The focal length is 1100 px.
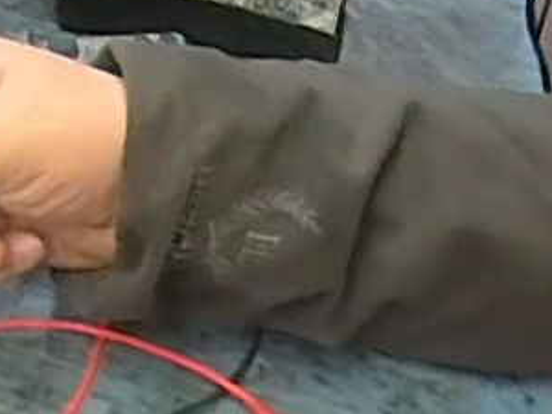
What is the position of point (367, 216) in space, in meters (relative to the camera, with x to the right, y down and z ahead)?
(0.035, 0.003, 0.423)

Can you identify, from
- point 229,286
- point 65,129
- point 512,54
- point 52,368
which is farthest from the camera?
point 512,54

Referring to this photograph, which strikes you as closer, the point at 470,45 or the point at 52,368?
the point at 52,368

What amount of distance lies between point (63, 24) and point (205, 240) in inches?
10.97

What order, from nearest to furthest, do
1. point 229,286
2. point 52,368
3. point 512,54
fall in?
1. point 229,286
2. point 52,368
3. point 512,54

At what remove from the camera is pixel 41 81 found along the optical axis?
378 mm

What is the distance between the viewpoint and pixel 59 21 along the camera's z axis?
0.631m

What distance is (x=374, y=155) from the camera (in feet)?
1.331

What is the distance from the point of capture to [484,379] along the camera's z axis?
0.468 meters

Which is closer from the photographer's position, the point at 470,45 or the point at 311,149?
the point at 311,149

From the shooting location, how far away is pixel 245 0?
2.189 ft

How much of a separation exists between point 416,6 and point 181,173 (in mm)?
344

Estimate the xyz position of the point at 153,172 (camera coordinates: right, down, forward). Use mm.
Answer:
(-42, -12, 373)

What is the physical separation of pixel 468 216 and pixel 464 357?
0.224ft

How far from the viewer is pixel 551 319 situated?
0.437 meters

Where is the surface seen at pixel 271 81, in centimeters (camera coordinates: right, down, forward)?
(-0.2, -4.6, 40.9)

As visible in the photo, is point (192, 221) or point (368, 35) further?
point (368, 35)

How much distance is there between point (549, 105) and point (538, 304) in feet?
0.281

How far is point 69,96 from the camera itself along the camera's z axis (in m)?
0.376

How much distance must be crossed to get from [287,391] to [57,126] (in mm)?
160

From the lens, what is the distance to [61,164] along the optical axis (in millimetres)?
365

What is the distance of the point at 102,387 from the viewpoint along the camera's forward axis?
0.451 m

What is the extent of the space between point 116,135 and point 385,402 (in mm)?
169
